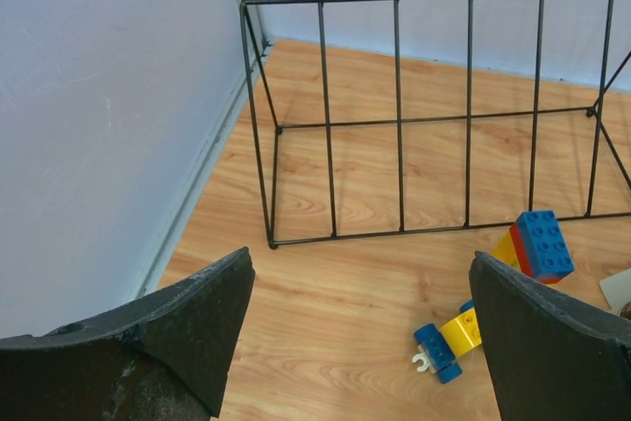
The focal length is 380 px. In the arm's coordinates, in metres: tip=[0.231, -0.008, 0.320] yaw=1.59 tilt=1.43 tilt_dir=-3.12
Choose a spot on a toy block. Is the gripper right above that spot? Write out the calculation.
Toy block: at (459, 331)
Where the gripper would land: (357, 376)
Offset right in the image ≈ 0.098 m
Offset up in the image ≈ 0.029 m
Image right, in the arm's axes = (cos(yaw), sin(yaw)) = (cos(1.59), sin(1.59)) = (-0.019, 1.000)
Image up, in the arm's axes = (-sin(yaw), cos(yaw)) = (-1.000, -0.019)
Move = offset right · image right + offset up · image up = 0.098 · (-0.019, 1.000) + 0.029 · (-1.000, -0.019) = (-0.031, 0.097) m
Goal = tip + move = (0.231, -0.008) + (-0.031, 0.097) = (0.200, 0.089) m
Length of the move = √((-0.031)² + 0.097²) = 0.102 m
Lined up (within 0.02 m)? 0.102 ≥ 0.02, so no
